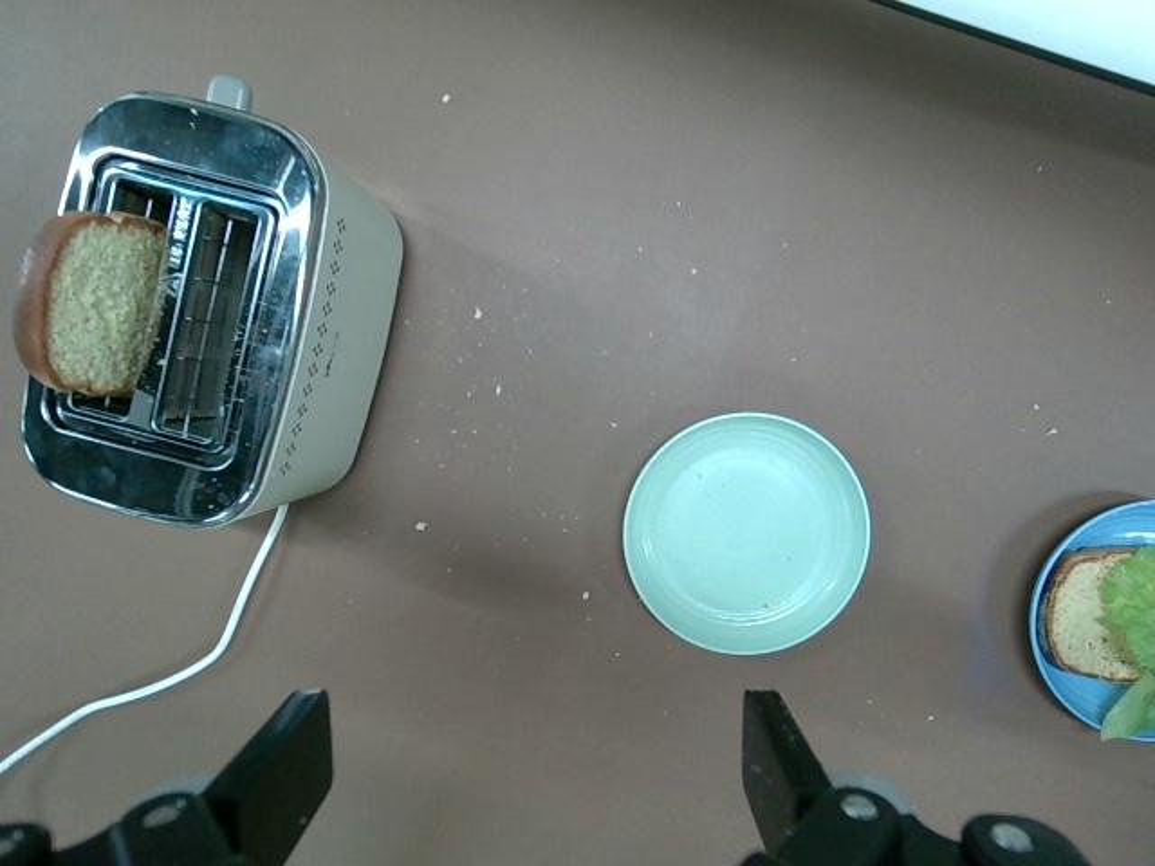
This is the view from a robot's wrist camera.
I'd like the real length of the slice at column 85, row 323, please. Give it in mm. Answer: I make the slice at column 85, row 323 about 99 mm.
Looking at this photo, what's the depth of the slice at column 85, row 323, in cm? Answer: Roughly 38.5 cm.
